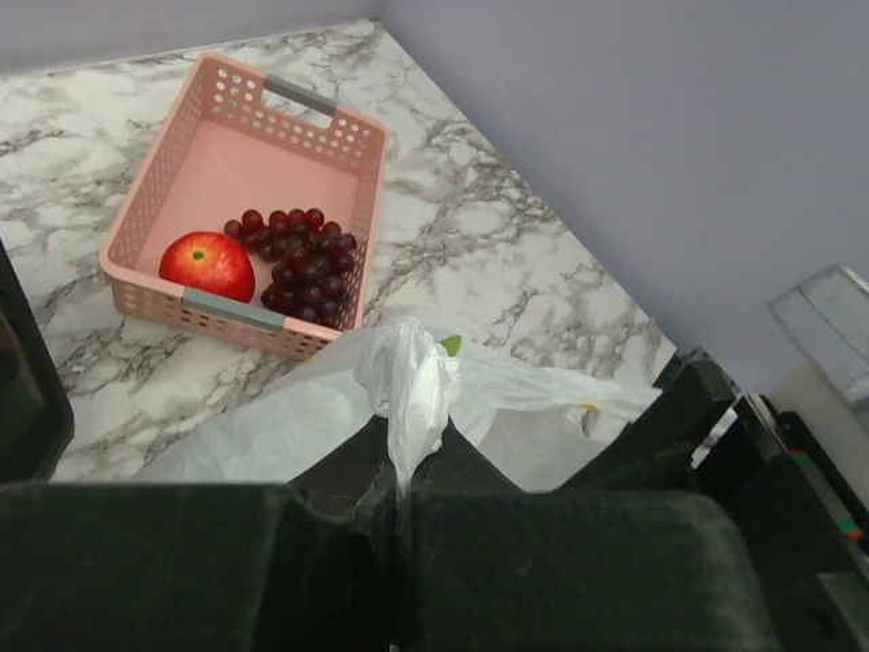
> Could a parallel gripper set to 10cm close around the pink basket at x=227, y=155? Answer yes or no.
no
> Can you tell me which is farther away, the plastic bag at x=291, y=433 or the pink basket at x=227, y=155?
the pink basket
> Give me the range from the camera to the red apple at x=207, y=261.
44.1cm
